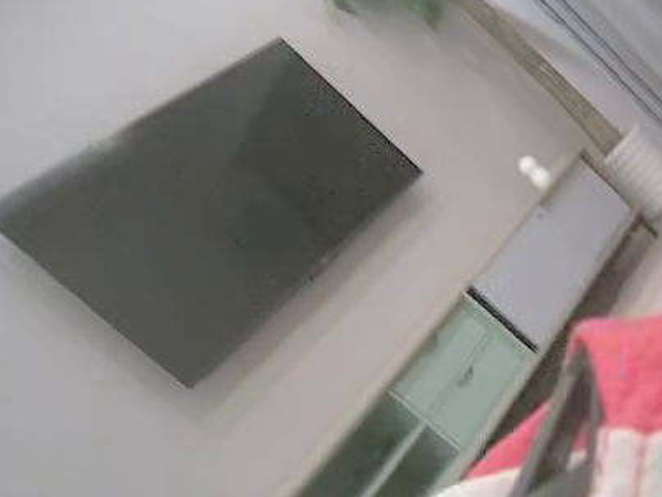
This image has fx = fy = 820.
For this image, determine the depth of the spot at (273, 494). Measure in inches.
Depth: 94 in.
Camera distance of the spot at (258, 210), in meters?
About 2.98 m from the camera.
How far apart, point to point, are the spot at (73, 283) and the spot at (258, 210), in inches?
Just about 24 in.
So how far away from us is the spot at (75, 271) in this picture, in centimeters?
Close to 272 cm.
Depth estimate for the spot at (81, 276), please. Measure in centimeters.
Estimated at 271 cm.
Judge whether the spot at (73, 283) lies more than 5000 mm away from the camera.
No
